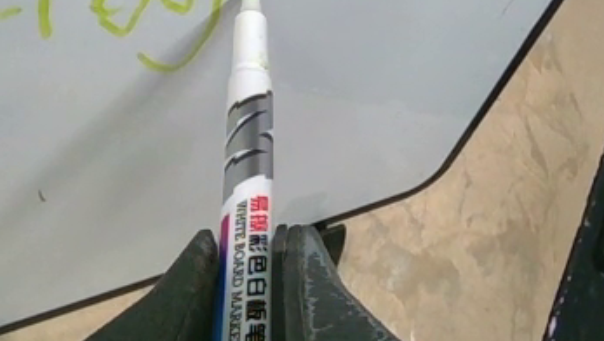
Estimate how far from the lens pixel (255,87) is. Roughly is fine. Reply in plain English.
About 16 cm from the camera.
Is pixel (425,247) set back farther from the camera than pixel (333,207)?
yes
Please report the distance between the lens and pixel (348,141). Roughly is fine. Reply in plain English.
28 cm.
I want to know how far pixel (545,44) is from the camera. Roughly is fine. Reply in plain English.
Looks like 46 cm.
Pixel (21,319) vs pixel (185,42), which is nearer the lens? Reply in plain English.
Pretty sure it's pixel (185,42).
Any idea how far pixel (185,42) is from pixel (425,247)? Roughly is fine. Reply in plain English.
Close to 22 cm.
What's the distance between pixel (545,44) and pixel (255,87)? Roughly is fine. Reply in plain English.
I get 35 cm.
